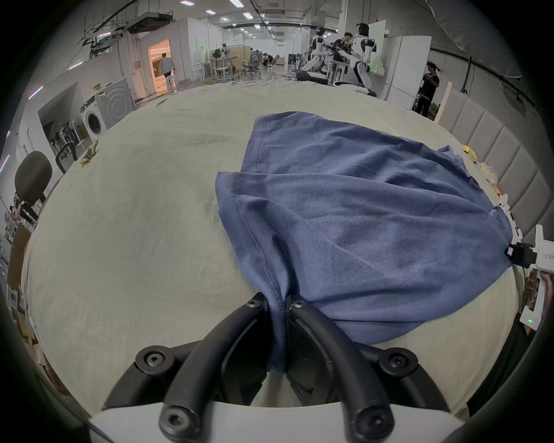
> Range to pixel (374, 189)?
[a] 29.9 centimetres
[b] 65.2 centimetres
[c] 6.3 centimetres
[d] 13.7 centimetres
[d] 13.7 centimetres
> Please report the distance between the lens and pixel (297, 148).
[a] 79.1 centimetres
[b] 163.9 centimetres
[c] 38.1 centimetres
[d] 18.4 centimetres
[d] 18.4 centimetres
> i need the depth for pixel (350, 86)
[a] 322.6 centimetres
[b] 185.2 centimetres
[b] 185.2 centimetres
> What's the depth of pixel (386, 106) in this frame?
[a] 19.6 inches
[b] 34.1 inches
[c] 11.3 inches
[a] 19.6 inches
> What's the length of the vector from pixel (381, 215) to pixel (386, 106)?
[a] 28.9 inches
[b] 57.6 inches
[a] 28.9 inches
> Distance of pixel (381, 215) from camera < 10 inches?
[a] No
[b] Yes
[b] Yes
